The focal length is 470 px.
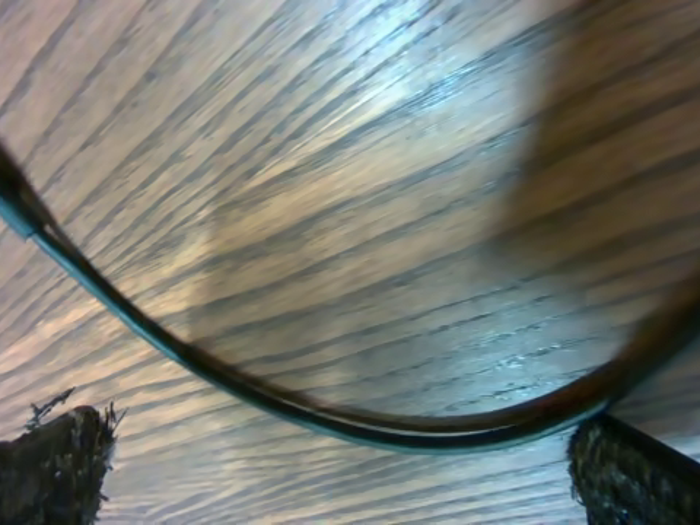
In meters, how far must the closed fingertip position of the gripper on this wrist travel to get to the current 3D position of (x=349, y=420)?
0.018

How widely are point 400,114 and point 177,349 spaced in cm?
8.2

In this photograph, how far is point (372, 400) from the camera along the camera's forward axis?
107 mm

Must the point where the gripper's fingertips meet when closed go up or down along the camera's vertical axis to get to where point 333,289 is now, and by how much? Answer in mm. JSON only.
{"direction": "up", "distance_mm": 29}

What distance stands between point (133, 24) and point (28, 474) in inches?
3.05

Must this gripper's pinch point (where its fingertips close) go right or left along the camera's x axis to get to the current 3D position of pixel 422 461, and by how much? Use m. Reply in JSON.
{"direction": "right", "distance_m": 0.017}

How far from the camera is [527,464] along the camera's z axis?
101mm

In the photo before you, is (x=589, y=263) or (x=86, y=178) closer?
(x=589, y=263)

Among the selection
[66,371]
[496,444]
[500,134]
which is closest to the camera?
[500,134]

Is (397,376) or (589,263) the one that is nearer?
(589,263)

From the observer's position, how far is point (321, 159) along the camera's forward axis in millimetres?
86

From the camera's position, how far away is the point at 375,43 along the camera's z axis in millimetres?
74

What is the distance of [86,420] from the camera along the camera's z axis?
0.280 ft

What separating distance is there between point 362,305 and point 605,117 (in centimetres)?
5.4

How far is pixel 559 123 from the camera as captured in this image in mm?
71

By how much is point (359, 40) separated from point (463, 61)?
1.7 cm

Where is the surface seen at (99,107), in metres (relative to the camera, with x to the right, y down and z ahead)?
(-0.052, -0.032, 0.097)

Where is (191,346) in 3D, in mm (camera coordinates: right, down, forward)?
(-40, 21, 119)

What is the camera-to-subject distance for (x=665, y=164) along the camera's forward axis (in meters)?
0.069

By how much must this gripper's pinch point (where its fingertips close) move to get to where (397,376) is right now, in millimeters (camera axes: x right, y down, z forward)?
(11, -10, 7)

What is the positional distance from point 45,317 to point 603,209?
142 mm

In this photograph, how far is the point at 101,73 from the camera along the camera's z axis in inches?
3.66

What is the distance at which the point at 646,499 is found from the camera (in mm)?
76

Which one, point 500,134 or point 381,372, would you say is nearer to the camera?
point 500,134

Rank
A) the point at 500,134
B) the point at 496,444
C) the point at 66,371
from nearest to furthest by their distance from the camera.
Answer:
the point at 500,134, the point at 496,444, the point at 66,371

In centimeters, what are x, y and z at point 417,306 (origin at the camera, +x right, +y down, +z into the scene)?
(1.3, 0.9, 9.3)

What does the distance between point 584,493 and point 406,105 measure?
0.271 feet
